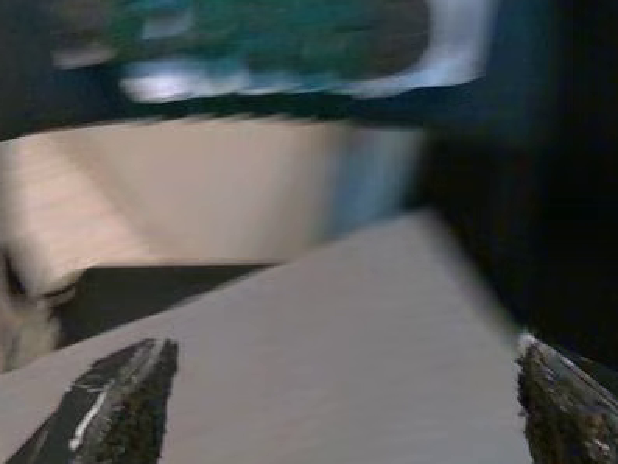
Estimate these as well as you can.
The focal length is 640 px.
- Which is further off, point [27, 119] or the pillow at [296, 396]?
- Point [27, 119].
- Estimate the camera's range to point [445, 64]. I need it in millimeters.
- 448 mm.
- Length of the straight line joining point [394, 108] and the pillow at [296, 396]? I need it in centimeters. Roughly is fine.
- 22 cm.
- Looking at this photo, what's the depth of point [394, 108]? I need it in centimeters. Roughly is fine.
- 47 cm.
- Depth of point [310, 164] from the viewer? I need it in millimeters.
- 718 mm.
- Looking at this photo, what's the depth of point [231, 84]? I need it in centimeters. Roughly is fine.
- 43 cm.
